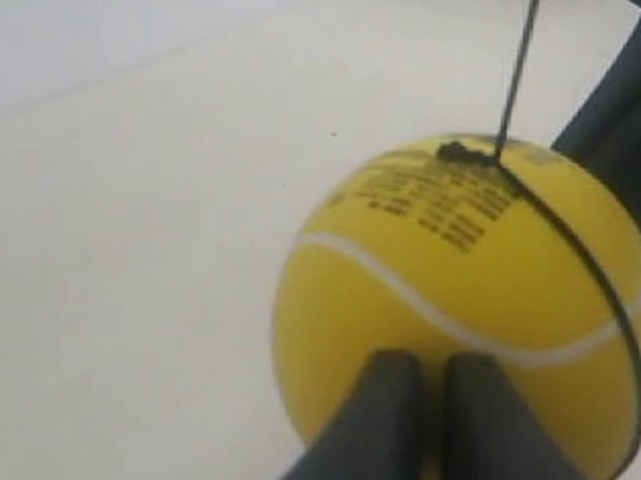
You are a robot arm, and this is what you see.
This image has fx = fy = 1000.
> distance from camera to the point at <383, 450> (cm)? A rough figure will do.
9
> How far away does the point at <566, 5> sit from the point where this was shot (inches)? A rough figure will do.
37
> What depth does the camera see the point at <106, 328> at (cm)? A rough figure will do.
46
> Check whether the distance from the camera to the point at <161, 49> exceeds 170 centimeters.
No.
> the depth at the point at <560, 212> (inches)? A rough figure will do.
5
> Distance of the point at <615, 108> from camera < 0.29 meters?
Yes.
